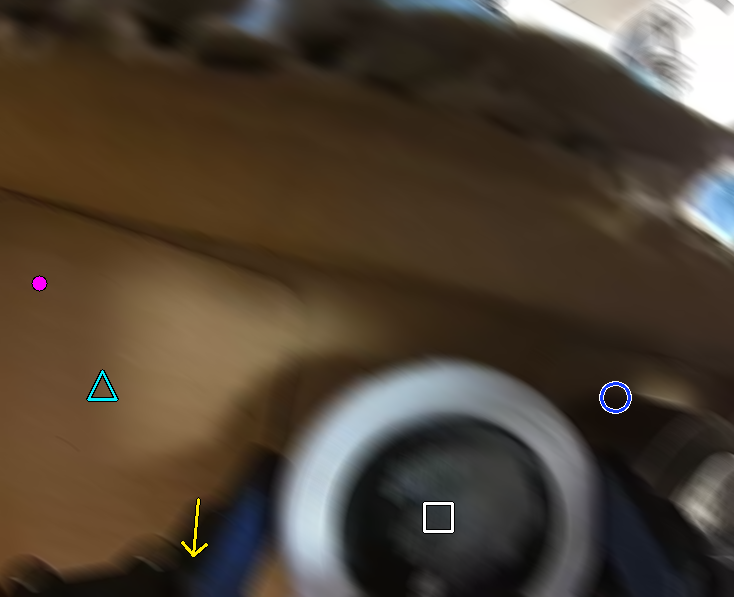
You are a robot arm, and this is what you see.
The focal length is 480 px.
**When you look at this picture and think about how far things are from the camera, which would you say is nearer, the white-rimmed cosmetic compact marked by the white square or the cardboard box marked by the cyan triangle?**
the white-rimmed cosmetic compact

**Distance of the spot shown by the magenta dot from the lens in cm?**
11.7 centimetres

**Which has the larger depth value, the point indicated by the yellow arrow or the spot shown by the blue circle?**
the spot shown by the blue circle

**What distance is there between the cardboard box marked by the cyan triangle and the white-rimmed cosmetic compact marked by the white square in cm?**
10.0 centimetres

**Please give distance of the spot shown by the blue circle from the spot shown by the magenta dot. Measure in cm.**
19.8 centimetres

